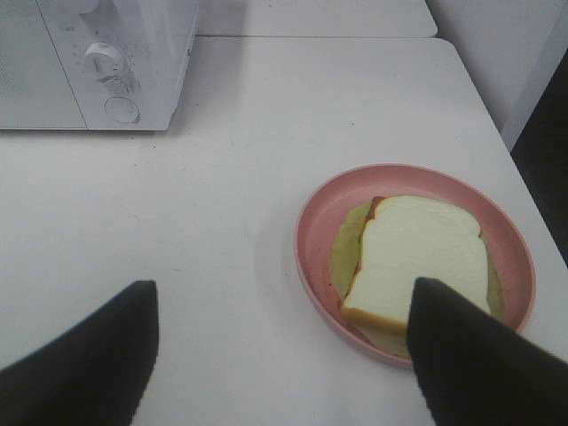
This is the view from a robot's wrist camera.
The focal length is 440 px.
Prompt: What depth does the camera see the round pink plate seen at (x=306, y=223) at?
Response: about 42cm

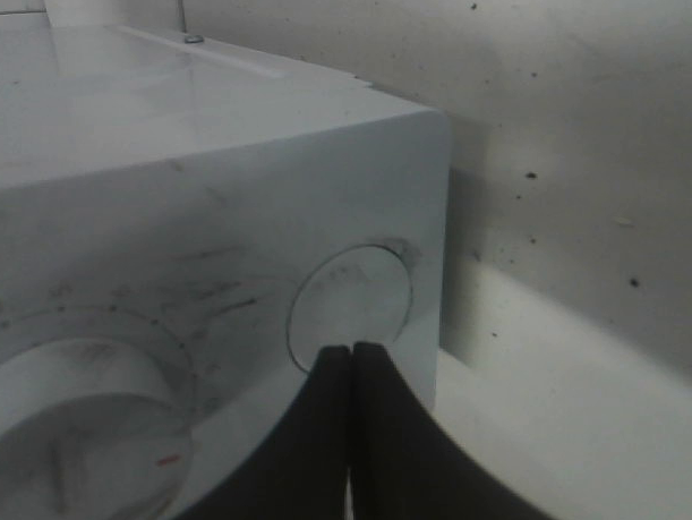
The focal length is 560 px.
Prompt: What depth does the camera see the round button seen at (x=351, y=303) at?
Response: about 13cm

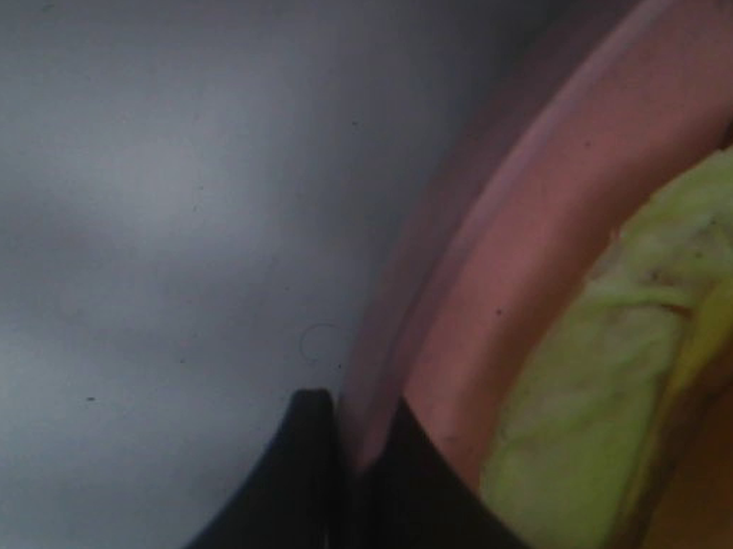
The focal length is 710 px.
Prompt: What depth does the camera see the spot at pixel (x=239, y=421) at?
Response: about 24cm

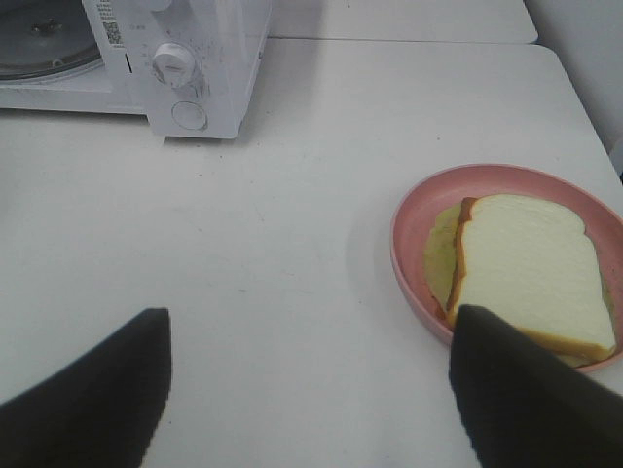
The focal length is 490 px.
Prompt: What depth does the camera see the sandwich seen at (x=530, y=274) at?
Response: about 37cm

